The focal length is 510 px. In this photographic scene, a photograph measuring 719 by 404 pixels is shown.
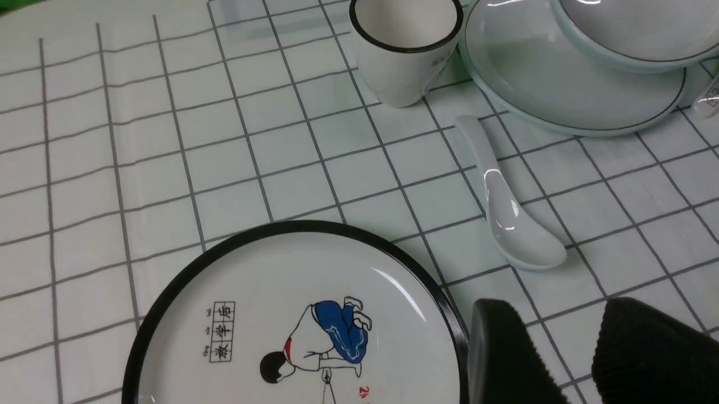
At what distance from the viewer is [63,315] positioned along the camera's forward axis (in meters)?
0.316

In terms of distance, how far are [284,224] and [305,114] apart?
0.113 metres

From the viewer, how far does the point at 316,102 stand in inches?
16.05

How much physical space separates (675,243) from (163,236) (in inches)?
13.77

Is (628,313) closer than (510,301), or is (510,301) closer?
(628,313)

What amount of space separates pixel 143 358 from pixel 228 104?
205mm

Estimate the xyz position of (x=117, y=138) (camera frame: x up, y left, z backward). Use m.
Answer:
(0.052, 0.184, -0.385)

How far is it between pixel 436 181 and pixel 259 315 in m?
0.158

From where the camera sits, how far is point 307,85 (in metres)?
0.416

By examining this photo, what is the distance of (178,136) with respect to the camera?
38.8 cm

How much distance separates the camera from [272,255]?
0.328m

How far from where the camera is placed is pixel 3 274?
1.078 ft

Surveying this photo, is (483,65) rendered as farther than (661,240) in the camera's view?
Yes

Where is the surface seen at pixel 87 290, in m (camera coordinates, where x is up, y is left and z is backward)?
(-0.052, 0.174, -0.325)

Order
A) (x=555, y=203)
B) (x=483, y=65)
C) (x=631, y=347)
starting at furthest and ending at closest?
(x=483, y=65)
(x=555, y=203)
(x=631, y=347)

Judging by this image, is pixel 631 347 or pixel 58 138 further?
pixel 58 138

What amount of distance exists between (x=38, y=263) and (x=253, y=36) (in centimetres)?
24.5

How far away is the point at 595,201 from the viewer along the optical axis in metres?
0.366

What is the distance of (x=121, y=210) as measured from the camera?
0.354 metres

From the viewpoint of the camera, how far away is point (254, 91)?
0.411 meters

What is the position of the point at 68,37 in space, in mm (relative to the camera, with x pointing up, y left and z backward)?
(147, 252, -437)

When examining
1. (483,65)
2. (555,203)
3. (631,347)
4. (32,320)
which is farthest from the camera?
(483,65)

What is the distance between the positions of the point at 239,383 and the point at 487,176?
21.7 centimetres
